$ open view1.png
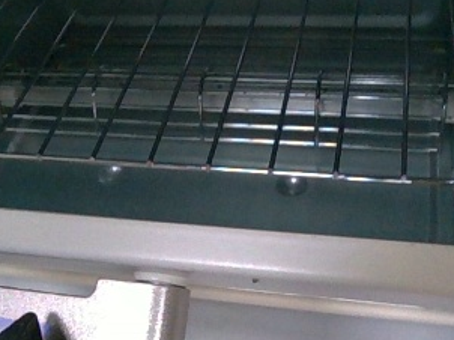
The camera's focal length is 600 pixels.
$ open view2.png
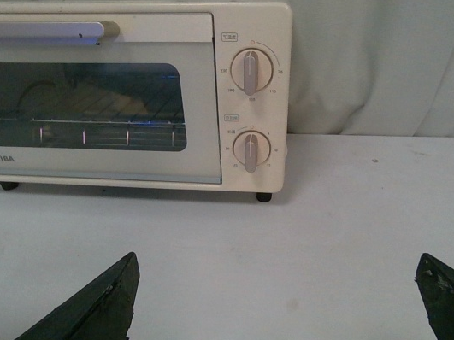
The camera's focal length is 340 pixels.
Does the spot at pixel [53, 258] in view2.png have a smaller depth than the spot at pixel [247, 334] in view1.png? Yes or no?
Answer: no
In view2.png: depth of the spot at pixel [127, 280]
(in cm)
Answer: roughly 9.1 centimeters
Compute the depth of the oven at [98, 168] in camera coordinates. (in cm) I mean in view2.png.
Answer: roughly 37.3 centimeters
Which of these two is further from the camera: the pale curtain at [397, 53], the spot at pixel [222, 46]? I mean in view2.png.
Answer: the pale curtain at [397, 53]
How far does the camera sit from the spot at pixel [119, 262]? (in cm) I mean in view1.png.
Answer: roughly 10.8 centimeters
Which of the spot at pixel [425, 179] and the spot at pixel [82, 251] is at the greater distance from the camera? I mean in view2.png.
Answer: the spot at pixel [425, 179]
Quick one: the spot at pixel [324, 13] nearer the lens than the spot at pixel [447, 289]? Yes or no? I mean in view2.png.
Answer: no
